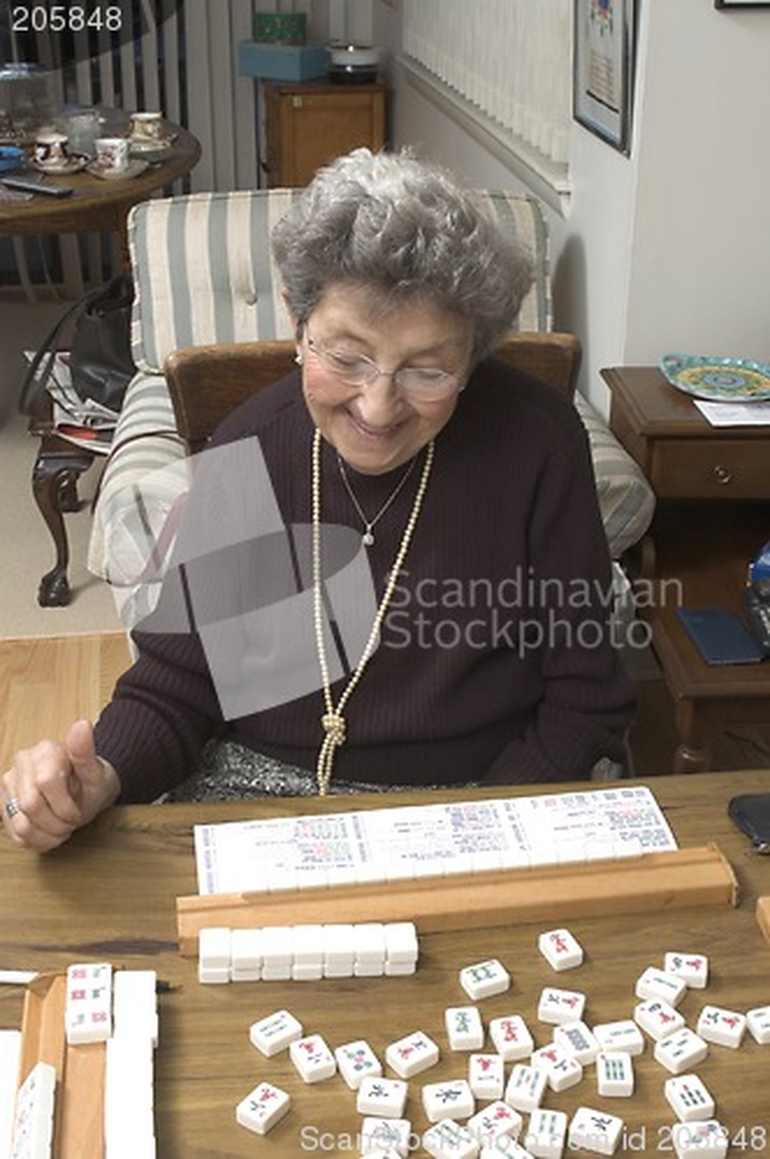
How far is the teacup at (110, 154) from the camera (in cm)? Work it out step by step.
Edge pixels: (112, 137), (112, 172)
Real size ≈ 10.0 cm
Apparent size = 172 − 137 = 35 px
Focal length ≈ 1420 px
Depth = focal length × real size ÷ apparent size = 1420 × 10.0 ÷ 35 = 405.7 cm
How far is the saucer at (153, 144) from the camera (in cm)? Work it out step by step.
Edge pixels: (130, 147), (171, 145)
Real size ≈ 12.5 cm
Apparent size = √((171 − 130)² + (147 − 145)²) = 41 px
Depth = focal length × real size ÷ apparent size = 1420 × 12.5 ÷ 41 = 432.9 cm
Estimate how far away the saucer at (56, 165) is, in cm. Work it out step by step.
Edge pixels: (34, 170), (87, 163)
Real size ≈ 15.1 cm
Apparent size = √((87 − 34)² + (170 − 163)²) = 53 px
Depth = focal length × real size ÷ apparent size = 1420 × 15.1 ÷ 53 = 404.6 cm
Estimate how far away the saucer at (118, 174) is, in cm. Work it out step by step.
Edge pixels: (86, 170), (149, 166)
Real size ≈ 17.7 cm
Apparent size = √((149 − 86)² + (170 − 166)²) = 63 px
Depth = focal length × real size ÷ apparent size = 1420 × 17.7 ÷ 63 = 399.0 cm
